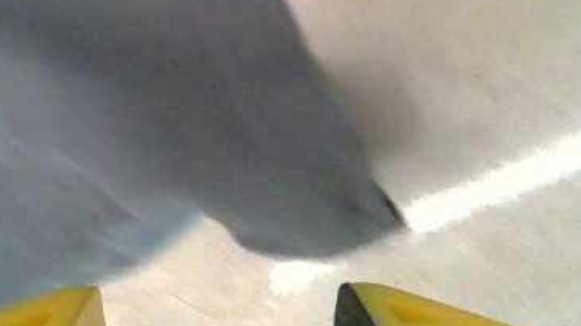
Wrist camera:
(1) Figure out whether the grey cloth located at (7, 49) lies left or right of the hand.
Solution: Left.
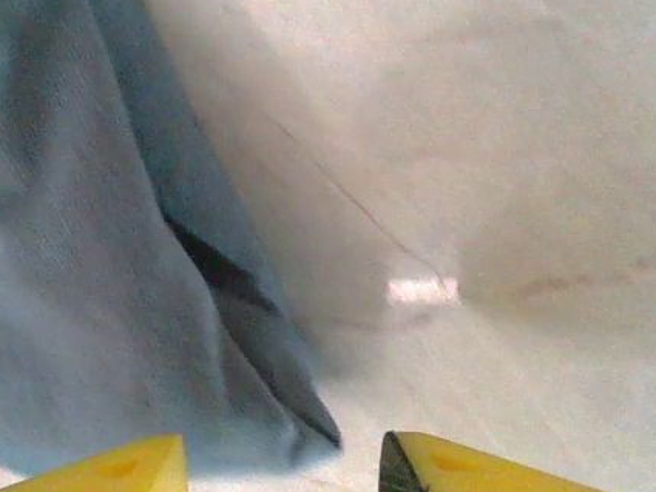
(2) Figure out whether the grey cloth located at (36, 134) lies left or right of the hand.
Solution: Left.
